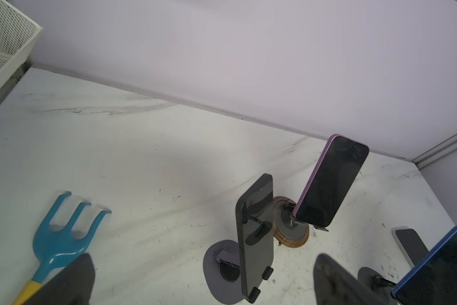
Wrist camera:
> What is the separation between the fingertips and the purple phone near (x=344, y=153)? Report lengths in centimeters. No need to be exact. Use a full sentence.
The distance separating the purple phone from the fingertips is 33 cm.
